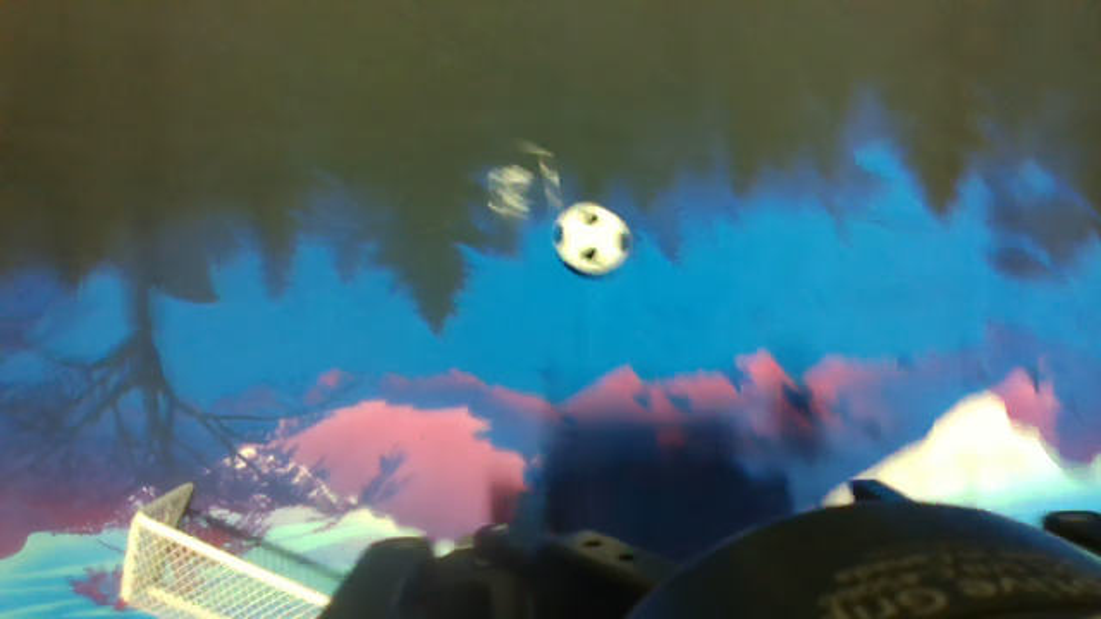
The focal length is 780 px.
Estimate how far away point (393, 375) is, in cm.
42.5
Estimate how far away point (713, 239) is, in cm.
42.5
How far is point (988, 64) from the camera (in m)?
0.424
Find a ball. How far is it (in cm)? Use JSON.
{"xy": [594, 239], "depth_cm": 39.5}
